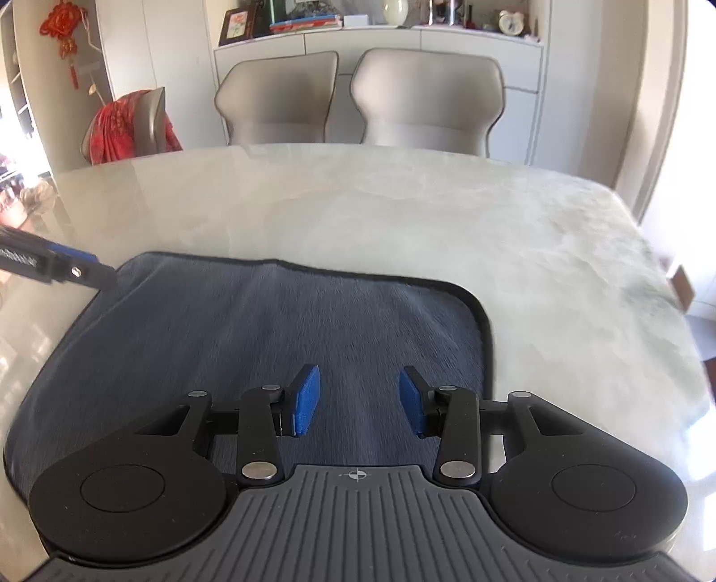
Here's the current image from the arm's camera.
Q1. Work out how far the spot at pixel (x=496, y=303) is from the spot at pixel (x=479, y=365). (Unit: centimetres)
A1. Close to 6.6 cm.

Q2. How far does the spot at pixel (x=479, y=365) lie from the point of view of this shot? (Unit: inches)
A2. Roughly 7.9 in.

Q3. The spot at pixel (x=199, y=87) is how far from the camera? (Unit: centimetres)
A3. That's 111.1 cm.

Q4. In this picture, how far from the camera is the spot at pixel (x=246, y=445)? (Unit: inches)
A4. Approximately 2.6 in.

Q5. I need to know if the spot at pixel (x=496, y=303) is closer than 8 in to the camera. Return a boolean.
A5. false

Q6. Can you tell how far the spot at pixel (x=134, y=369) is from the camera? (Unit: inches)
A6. Around 8.0 in.

